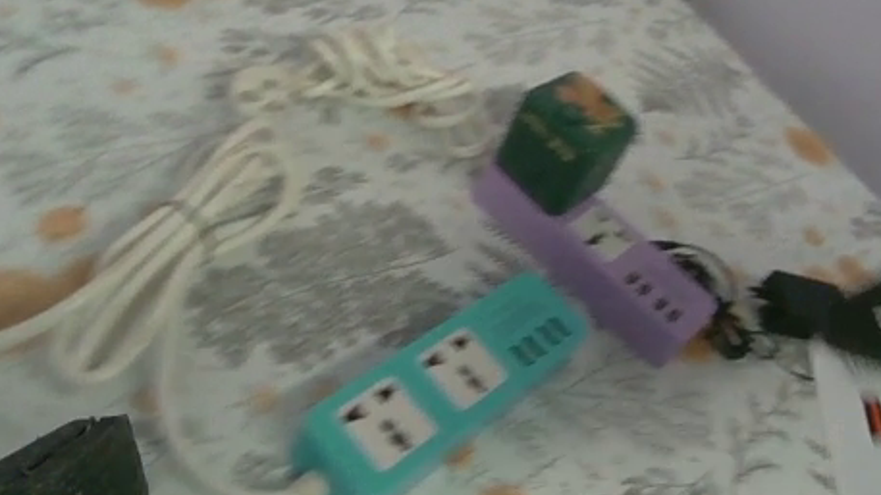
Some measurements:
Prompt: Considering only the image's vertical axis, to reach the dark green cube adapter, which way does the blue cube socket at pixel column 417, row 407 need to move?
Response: up

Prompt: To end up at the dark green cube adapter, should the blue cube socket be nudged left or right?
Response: right

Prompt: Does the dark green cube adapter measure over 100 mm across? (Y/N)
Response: N

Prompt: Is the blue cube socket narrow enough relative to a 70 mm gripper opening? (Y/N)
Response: Y

